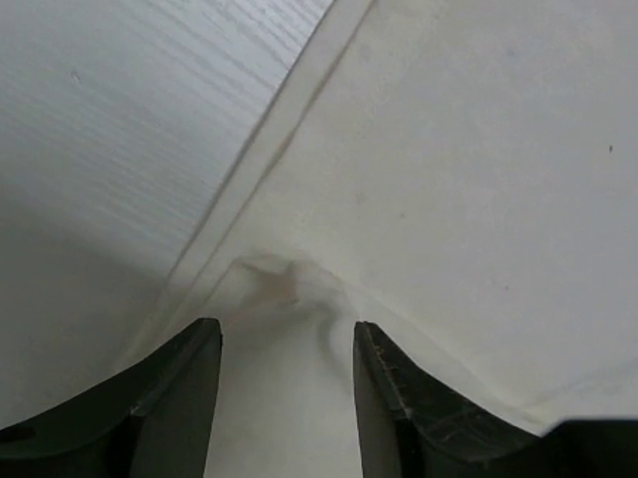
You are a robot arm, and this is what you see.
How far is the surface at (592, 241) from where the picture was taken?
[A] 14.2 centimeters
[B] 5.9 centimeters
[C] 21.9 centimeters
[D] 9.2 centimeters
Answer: [C] 21.9 centimeters
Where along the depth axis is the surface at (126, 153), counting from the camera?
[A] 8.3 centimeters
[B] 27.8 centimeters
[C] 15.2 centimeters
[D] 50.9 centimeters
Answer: [C] 15.2 centimeters
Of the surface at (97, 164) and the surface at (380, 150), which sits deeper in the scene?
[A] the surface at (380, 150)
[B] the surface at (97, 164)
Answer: [A] the surface at (380, 150)
